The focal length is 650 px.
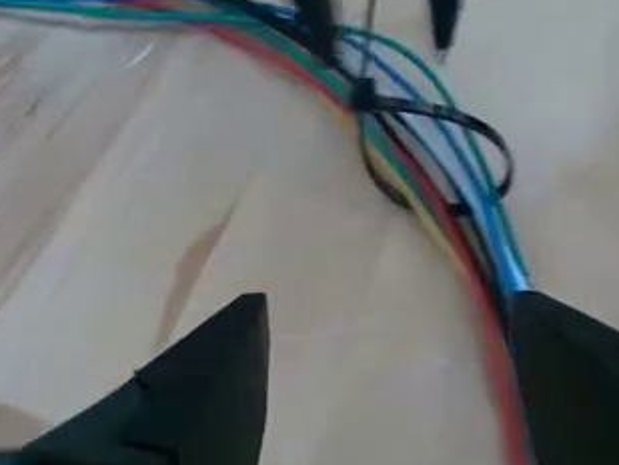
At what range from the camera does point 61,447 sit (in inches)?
2.37

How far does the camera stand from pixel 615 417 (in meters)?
0.075

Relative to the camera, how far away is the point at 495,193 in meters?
0.192

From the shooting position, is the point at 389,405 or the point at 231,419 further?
the point at 389,405

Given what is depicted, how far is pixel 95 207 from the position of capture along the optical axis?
19.1 centimetres

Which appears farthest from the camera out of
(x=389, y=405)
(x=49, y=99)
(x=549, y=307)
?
(x=49, y=99)

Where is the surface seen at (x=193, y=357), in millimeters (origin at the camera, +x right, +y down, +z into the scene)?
(-14, 15, 81)

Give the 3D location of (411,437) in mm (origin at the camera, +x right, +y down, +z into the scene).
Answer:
(24, 49, 156)

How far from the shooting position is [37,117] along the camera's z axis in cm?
20.9

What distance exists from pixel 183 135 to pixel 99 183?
2.9cm

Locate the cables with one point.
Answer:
[453, 191]

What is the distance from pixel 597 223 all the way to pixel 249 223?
102 millimetres

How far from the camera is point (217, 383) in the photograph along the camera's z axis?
75 mm

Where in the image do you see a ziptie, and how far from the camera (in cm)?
(475, 123), 20.9 cm

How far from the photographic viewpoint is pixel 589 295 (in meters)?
0.176

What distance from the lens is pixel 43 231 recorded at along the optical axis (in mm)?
186

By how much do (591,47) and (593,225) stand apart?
0.258 ft

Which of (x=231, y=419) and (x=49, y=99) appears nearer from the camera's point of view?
(x=231, y=419)

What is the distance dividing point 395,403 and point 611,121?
4.79 inches
